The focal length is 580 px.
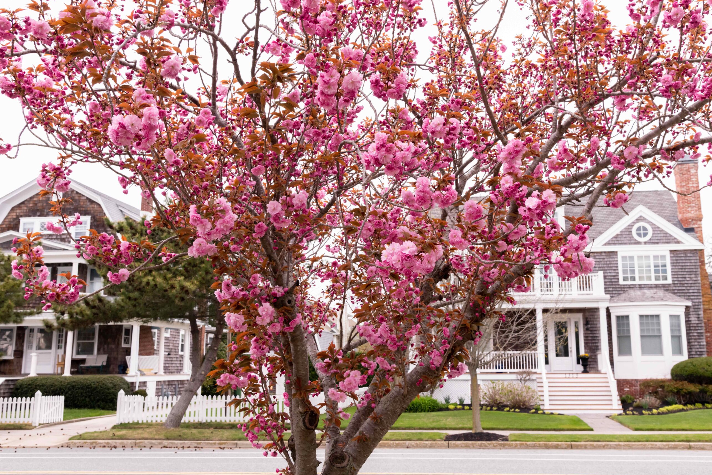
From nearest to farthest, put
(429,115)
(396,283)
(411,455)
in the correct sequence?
(396,283) < (429,115) < (411,455)

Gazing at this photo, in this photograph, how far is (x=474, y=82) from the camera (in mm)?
5754

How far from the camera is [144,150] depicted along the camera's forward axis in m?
3.05

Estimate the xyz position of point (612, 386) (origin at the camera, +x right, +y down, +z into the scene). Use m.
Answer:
(8.74, 5.08, 19.91)

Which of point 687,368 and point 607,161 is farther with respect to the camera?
point 687,368

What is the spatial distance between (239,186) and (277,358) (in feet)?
3.66

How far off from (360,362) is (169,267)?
11223 mm

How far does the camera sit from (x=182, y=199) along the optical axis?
11.4ft

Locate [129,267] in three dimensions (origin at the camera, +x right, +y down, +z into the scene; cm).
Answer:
(-520, 69, 1342)

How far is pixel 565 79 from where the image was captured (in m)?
4.65

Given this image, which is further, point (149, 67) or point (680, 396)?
point (680, 396)

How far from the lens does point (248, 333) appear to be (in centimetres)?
345

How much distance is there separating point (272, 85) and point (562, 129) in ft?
8.03

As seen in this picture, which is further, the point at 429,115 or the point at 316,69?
the point at 429,115

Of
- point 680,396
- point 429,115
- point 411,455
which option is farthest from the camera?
point 680,396

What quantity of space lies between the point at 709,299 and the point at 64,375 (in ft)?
82.1

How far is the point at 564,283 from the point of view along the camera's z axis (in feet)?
73.7

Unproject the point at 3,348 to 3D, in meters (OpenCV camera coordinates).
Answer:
(-15.16, 4.75, 25.12)

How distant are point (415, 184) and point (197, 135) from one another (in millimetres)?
2018

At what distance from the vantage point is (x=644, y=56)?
4743 millimetres

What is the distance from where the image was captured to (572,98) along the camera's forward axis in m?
4.73

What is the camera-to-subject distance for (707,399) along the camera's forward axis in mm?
19175

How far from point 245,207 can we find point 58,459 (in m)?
10.3
